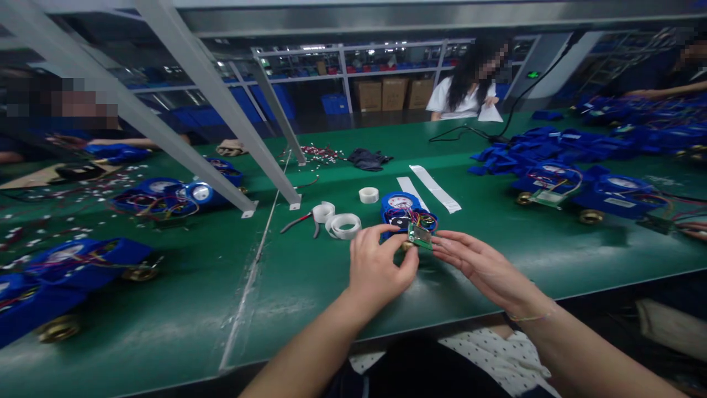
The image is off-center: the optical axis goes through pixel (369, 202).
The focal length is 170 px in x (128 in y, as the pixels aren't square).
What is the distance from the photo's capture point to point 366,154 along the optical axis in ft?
2.26

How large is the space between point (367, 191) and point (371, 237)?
0.28 meters

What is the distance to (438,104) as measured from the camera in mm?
1238

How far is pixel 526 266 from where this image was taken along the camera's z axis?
35.5cm

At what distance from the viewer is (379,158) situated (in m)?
0.69

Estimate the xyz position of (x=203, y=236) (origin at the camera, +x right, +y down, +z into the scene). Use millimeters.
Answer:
(-456, 124, 472)

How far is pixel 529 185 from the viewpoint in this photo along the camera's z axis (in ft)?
1.56

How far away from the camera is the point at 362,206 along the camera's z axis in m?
0.55

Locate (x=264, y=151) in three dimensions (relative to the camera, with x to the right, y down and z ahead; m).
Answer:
(-0.230, -0.150, 0.377)

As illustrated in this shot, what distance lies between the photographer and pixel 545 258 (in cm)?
36.8

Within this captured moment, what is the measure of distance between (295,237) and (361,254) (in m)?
0.27

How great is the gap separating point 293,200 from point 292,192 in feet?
0.13

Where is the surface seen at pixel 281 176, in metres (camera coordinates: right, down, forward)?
(-0.230, -0.090, 0.449)

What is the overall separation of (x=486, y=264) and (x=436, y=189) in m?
0.38

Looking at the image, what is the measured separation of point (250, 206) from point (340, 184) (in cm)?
29.8

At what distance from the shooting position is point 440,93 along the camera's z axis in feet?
3.93

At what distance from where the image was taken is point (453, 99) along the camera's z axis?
1.20 meters

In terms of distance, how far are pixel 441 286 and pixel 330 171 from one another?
0.60m
